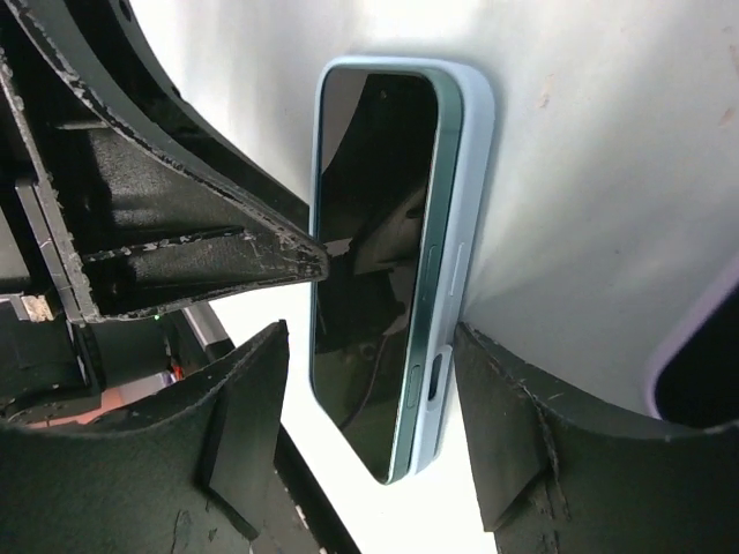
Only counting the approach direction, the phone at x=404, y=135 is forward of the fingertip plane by 3.5 cm.
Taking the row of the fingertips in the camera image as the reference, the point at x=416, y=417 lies below it.
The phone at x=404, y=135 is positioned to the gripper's right.
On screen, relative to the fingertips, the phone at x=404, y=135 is higher.
